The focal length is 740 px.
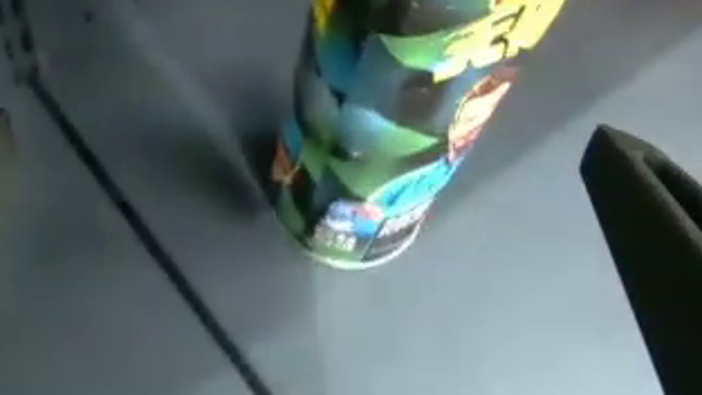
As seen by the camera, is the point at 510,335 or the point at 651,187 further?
the point at 510,335

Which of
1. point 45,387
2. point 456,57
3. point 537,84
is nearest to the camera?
point 456,57

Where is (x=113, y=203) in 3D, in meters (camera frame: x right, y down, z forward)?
(-0.091, 0.002, 0.274)

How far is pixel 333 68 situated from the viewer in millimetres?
207

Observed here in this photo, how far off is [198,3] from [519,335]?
19.8 centimetres

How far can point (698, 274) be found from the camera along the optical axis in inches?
3.96

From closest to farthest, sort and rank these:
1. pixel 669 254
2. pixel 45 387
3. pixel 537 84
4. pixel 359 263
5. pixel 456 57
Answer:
pixel 669 254 < pixel 456 57 < pixel 45 387 < pixel 359 263 < pixel 537 84

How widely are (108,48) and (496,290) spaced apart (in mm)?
189

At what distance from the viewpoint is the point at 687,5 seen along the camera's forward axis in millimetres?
413

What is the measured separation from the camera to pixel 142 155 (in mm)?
287

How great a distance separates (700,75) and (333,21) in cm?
25.8

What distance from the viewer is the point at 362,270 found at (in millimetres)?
290

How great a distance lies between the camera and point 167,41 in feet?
1.05

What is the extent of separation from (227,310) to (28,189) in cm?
8.9

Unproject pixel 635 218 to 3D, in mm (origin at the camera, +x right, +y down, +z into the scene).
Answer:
(40, 3, 115)

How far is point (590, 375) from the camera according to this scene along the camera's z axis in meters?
0.29

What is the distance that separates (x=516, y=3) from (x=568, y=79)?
0.660 feet

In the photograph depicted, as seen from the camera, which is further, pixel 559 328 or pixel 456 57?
pixel 559 328

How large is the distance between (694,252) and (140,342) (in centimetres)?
19.7

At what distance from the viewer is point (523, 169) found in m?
0.33

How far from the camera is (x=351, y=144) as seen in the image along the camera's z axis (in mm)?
225

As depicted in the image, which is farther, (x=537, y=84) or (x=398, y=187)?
(x=537, y=84)

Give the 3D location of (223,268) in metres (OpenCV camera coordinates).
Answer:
(-0.049, 0.027, 0.275)
